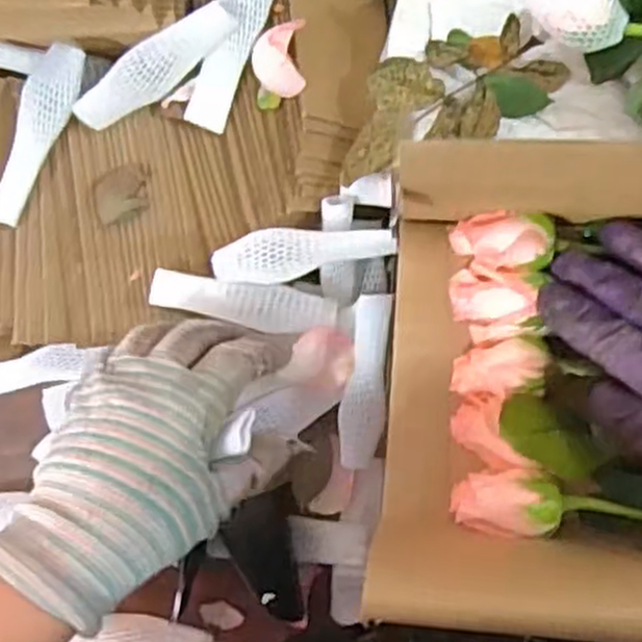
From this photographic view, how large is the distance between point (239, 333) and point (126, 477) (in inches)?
3.65

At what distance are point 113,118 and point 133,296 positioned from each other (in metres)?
0.096

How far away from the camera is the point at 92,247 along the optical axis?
44.5cm

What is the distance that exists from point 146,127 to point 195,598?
0.273 metres

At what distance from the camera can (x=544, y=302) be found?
1.131ft

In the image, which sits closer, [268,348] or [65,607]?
[65,607]

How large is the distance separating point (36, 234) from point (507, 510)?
289 millimetres

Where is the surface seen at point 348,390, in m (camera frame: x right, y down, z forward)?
(0.016, 0.038, 0.443)

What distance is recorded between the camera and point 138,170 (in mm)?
442

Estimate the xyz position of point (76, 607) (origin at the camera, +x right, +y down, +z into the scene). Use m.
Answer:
(-0.092, 0.108, 0.316)

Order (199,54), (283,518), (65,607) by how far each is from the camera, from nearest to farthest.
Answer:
(65,607) → (199,54) → (283,518)

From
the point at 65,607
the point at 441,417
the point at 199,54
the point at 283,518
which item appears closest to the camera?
the point at 65,607

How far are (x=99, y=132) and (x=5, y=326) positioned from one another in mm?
117

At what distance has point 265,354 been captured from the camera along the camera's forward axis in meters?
0.385

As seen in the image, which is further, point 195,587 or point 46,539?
point 195,587

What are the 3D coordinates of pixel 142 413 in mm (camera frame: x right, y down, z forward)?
(-74, 38, 343)

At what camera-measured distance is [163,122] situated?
44.1 centimetres

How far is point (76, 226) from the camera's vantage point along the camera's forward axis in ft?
1.471

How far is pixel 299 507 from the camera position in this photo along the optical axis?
47.1 centimetres

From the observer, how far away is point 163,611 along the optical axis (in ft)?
1.540

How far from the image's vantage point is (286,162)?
428mm

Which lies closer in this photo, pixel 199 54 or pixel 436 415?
pixel 436 415

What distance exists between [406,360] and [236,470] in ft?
0.309
